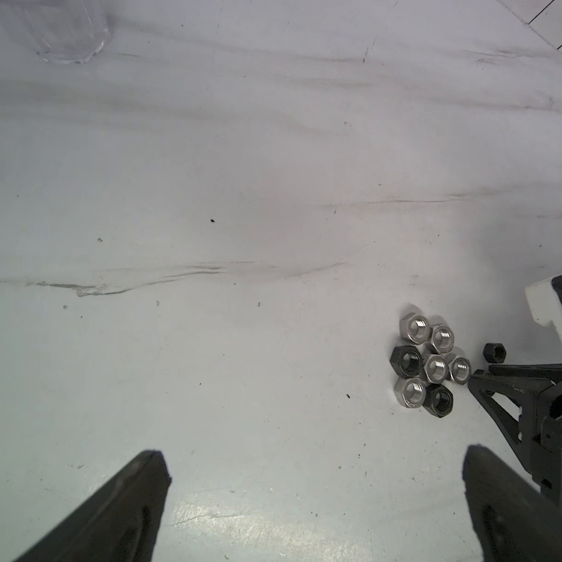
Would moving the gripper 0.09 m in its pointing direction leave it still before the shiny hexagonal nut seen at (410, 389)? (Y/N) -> Y
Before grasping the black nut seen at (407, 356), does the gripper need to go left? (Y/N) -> N
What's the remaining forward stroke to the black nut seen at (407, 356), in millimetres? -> 159
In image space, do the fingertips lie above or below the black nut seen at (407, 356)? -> below
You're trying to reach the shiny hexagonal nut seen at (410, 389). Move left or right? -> right
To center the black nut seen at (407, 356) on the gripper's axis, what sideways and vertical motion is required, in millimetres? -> right: 93, down: 92
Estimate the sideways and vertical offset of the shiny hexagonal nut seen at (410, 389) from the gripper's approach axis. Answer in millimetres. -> right: 94, down: 115
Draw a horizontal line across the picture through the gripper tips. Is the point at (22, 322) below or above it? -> above
